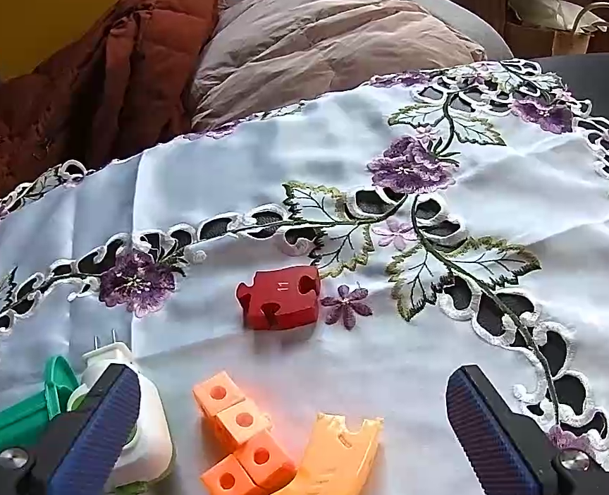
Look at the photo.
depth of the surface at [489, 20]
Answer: 70.7 centimeters
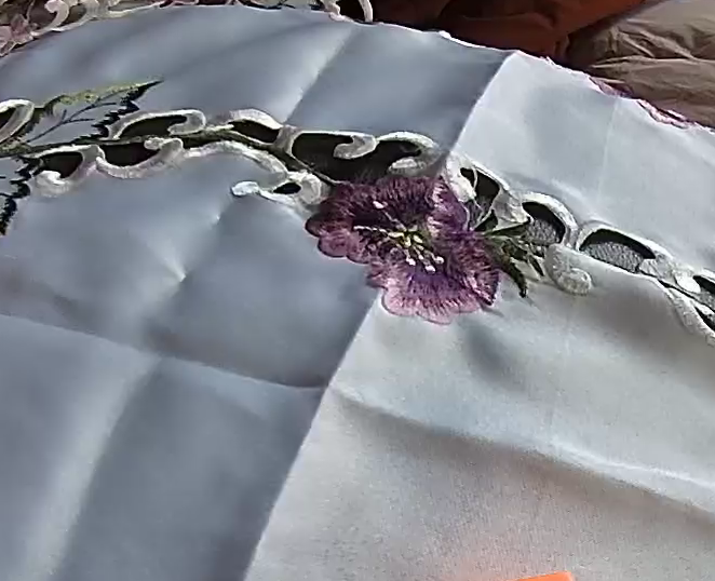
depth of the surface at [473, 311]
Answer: 17.2 centimeters
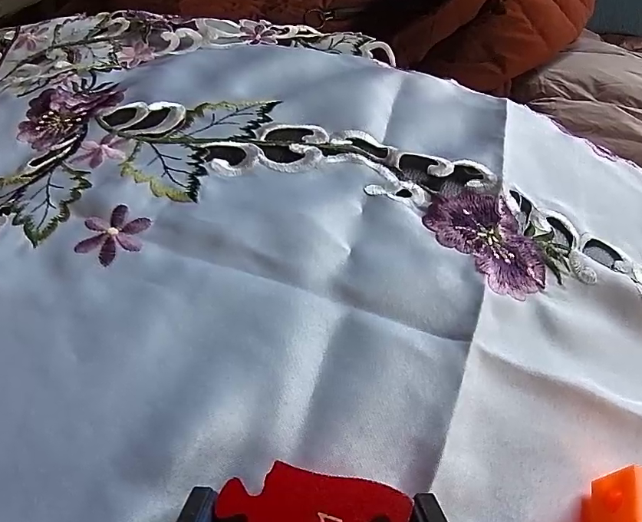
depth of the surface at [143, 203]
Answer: 17.9 centimeters
